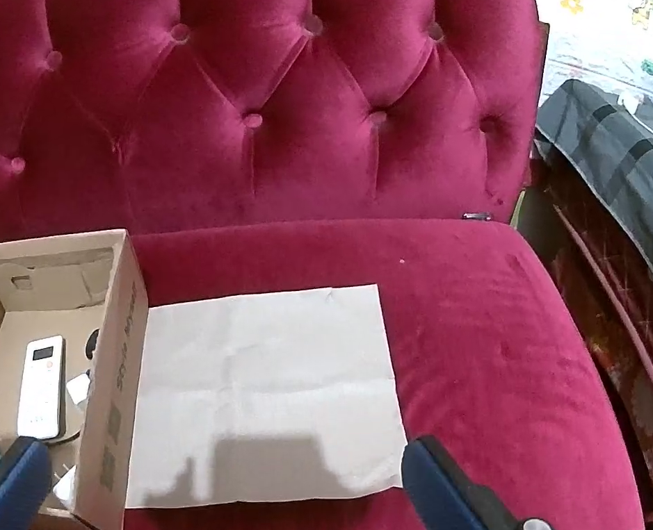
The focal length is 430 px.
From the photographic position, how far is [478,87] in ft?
1.875

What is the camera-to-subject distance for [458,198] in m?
0.660

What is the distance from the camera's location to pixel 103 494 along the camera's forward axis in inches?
10.52

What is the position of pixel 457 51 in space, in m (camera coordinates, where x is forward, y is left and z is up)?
(0.547, -0.203, 0.307)

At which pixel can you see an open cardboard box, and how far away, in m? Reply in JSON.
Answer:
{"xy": [126, 361], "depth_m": 0.369}

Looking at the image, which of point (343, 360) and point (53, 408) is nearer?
point (53, 408)

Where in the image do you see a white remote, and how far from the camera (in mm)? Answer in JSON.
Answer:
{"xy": [43, 385], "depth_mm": 363}

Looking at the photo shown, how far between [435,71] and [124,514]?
649mm

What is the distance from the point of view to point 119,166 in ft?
1.754

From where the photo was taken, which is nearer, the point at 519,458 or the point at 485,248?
the point at 519,458

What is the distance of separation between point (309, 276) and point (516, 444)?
0.318 metres

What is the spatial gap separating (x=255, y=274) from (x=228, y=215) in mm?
123

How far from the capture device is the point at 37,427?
1.065 feet

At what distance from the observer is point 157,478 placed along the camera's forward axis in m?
0.337

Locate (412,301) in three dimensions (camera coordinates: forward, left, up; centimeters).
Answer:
(52.0, -10.7, -4.3)

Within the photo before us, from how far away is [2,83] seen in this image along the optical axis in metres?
0.445

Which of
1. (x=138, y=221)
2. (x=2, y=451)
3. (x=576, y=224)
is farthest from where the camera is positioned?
(x=576, y=224)

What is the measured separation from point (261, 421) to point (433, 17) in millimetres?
575

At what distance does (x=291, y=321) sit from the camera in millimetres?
476
